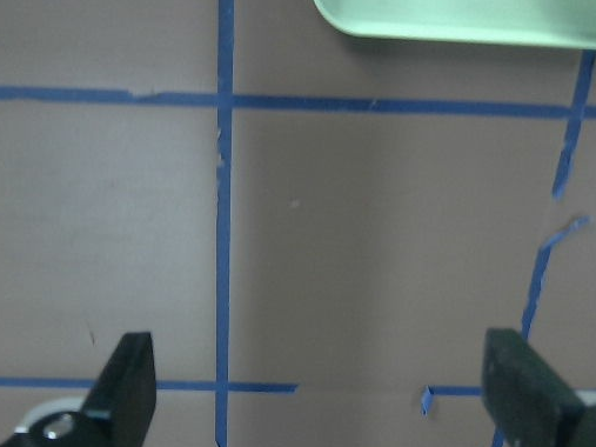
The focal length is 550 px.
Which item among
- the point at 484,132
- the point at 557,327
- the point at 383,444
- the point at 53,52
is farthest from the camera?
the point at 383,444

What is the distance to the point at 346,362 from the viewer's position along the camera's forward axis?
44.6 centimetres

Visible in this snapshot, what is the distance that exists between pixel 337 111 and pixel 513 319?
217 mm

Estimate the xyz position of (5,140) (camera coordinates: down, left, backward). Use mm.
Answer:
(-57, 199, -366)

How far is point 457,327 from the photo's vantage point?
43.9 cm

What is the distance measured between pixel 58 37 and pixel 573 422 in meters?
0.35

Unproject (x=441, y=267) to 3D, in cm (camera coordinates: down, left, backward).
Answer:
(3.3, -10.8, -41.9)

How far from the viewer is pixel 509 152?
0.39 meters

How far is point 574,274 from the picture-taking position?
427 millimetres

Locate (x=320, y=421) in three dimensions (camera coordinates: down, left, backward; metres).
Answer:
(0.166, -0.019, -0.466)

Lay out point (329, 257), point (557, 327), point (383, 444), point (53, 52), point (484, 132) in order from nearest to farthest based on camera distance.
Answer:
point (53, 52)
point (484, 132)
point (329, 257)
point (557, 327)
point (383, 444)

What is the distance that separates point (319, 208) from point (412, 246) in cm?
7.6

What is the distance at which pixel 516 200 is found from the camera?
40.3cm

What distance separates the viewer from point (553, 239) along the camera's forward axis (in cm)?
41.5

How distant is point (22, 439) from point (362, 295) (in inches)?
13.50

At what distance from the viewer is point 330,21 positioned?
0.34 metres

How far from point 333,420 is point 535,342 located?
176 millimetres

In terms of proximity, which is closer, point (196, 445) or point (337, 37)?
point (337, 37)

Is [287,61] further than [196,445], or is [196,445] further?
[196,445]

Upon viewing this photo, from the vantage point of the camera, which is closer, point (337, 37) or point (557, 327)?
point (337, 37)

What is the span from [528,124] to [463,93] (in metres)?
0.05

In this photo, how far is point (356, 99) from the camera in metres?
0.37

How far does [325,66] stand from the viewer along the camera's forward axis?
0.36m
